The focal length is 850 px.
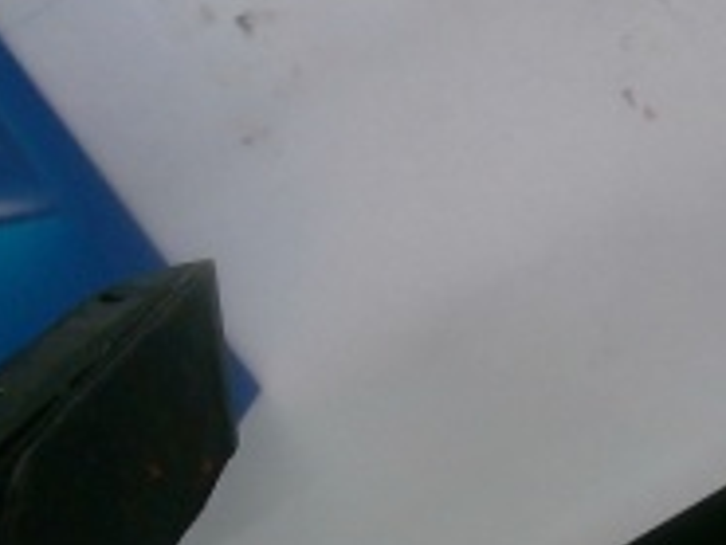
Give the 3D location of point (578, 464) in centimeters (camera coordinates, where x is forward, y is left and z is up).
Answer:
(33.4, -8.6, -7.7)

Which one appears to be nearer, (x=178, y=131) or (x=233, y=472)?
(x=178, y=131)

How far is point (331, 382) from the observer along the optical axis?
13.21 inches

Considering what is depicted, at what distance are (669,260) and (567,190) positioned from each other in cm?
4.9

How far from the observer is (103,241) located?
11.77 inches

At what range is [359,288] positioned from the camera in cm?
32.7

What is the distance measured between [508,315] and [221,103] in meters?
0.130

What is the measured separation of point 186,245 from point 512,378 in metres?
0.131

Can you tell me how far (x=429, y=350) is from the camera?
0.329m

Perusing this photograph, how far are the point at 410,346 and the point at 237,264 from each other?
0.071 metres

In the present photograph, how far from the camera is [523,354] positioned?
32.6 centimetres

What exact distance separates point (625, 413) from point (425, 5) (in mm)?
174

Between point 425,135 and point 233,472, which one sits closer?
point 425,135

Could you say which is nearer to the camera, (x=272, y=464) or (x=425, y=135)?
(x=425, y=135)

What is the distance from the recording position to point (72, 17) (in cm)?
31.5

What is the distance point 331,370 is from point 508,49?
5.43 inches

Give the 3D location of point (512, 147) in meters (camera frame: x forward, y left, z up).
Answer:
(0.311, -0.056, 0.047)

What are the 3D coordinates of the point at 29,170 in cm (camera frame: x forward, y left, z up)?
(28.2, 9.9, 3.2)

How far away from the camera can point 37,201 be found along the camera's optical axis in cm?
27.4

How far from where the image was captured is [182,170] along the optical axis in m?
0.323

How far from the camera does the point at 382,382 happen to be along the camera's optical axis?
334mm
